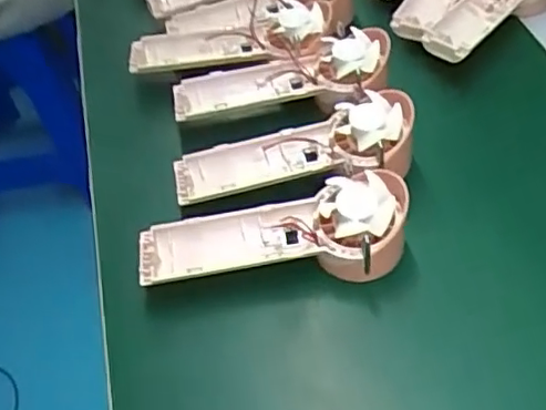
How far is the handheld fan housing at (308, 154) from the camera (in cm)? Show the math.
Opposite edges: (172, 163), (411, 130)
Physical span ≈ 17.8 cm
Apparent span = √((411 − 172)² + (163 − 130)²) = 241 px
Focal length ≈ 650 px
Depth = focal length × physical span / apparent span = 650 × 17.8 / 241 = 48.0 cm
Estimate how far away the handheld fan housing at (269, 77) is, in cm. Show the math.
Opposite edges: (175, 119), (388, 58)
Physical span ≈ 17.8 cm
Apparent span = √((388 − 175)² + (119 − 58)²) = 222 px
Depth = focal length × physical span / apparent span = 650 × 17.8 / 222 = 52.1 cm
